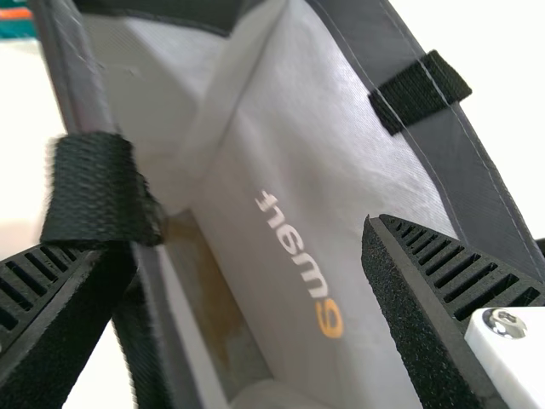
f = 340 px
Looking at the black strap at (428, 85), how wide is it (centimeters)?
2.5 centimeters

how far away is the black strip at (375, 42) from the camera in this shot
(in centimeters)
16.6 centimeters

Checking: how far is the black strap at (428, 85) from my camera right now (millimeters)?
157 millimeters

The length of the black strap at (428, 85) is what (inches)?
1.7 inches

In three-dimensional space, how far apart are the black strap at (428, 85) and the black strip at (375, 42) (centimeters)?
3.5 centimeters

